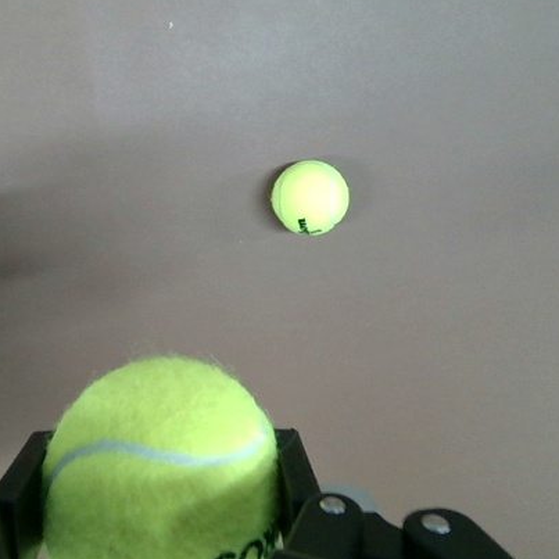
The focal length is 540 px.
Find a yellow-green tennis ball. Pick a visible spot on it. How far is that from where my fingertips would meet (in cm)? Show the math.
Where the fingertips would meet: pixel (165, 451), depth ~ 16.4 cm
Yellow-green tennis ball: pixel (310, 197), depth ~ 46.3 cm
Ahead = object depth - fingertip depth = 46.3 - 16.4 = 29.9 cm
Right of the fingertips ~ 10.5 cm
Down from the fingertips ~ -11.0 cm
Distance = sqrt(ahead**2 + right**2 + down**2) = sqrt(29.9**2 + 10.5**2 + (-11.0)**2) = 33.5 cm
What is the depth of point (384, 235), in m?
0.534
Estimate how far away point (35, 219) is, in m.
0.507
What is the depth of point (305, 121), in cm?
49.9
